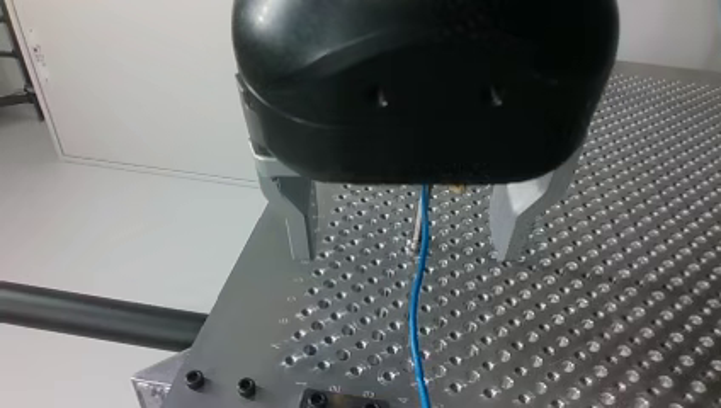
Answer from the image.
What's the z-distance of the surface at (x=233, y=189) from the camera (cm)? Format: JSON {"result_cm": 161.8}
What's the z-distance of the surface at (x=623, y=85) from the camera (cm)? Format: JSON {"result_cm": 71.8}
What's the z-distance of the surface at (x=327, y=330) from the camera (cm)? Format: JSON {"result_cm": 33.8}
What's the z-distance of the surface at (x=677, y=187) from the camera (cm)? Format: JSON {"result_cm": 51.3}
